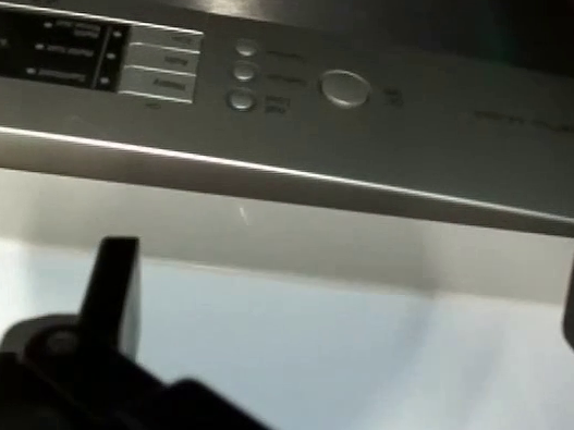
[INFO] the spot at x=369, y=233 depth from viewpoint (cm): 28
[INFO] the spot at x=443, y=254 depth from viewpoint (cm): 28
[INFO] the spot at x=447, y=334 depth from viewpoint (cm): 28
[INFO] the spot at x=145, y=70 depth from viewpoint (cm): 31
